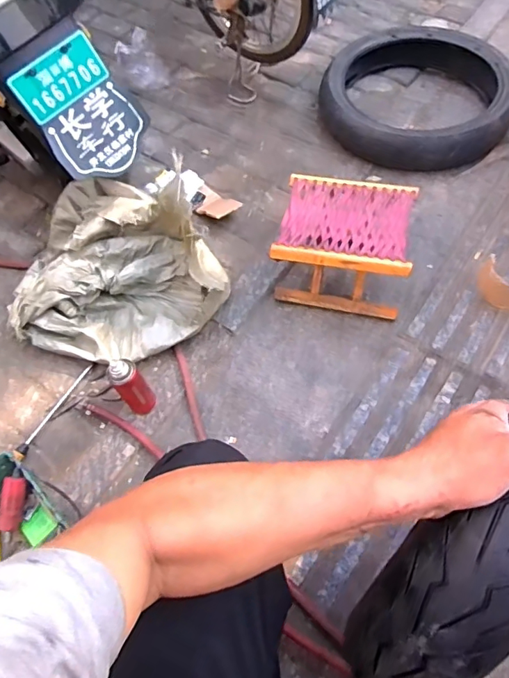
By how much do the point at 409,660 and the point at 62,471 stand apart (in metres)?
0.811

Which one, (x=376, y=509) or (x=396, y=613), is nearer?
(x=376, y=509)

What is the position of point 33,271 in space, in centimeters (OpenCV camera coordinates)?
(-52.7, -16.2, 116.0)

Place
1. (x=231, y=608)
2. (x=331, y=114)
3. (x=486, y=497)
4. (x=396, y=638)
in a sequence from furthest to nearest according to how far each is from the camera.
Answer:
(x=331, y=114)
(x=231, y=608)
(x=396, y=638)
(x=486, y=497)

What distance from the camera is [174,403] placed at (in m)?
1.078

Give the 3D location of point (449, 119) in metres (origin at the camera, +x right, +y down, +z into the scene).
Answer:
(0.624, -0.704, 1.554)

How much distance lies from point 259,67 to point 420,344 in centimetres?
113.7

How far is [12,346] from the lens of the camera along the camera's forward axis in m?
1.182

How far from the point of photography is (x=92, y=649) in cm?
28.1

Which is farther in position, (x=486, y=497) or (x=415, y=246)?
(x=415, y=246)

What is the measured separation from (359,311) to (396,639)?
2.566 ft

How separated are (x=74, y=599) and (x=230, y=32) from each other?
1.551m

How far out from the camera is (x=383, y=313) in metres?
1.133

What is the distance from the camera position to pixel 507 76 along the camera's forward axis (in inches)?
55.64

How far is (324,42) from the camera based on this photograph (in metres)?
1.775

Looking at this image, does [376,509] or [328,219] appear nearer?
[376,509]

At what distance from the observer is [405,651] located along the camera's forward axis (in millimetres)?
418

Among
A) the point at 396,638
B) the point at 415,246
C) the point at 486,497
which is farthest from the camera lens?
the point at 415,246

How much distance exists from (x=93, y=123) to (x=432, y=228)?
86.6 cm

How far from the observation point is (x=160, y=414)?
1068 mm

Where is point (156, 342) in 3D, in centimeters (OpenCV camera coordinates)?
(-22.3, 0.7, 110.7)

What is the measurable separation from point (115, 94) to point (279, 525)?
0.996 metres

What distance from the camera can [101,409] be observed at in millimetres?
1068
